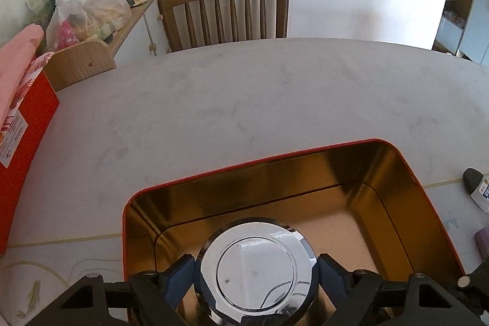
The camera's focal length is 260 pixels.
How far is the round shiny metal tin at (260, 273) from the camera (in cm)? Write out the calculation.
Actual span: about 6.8 cm
Edges: (194, 276), (317, 272)
Apparent span = sqrt((317 - 194)^2 + (276 - 272)^2) = 123 px
Distance from the camera = focal length * actual span / apparent span = 260 * 6.8 / 123 = 14.4 cm
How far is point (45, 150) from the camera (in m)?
0.270
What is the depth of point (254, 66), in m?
0.320
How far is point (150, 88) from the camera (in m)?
0.312
